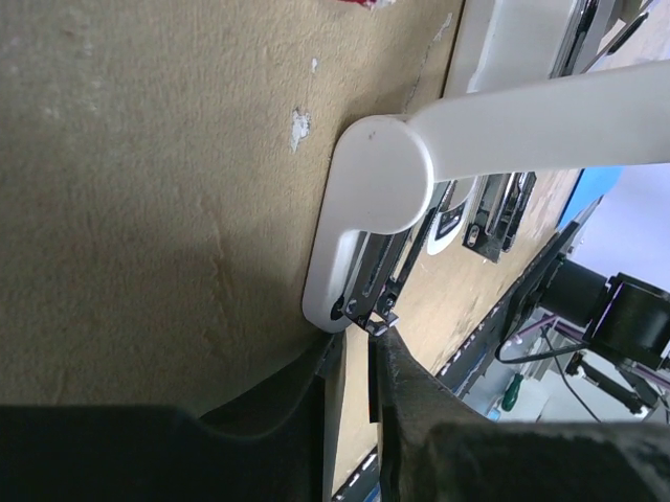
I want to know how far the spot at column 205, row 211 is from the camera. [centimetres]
8.5 cm
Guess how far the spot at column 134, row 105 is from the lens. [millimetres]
66 mm
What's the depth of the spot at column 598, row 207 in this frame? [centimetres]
70.3 cm
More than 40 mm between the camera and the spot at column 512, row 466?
No
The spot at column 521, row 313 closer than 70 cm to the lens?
Yes
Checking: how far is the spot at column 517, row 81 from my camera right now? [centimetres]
11.8 cm
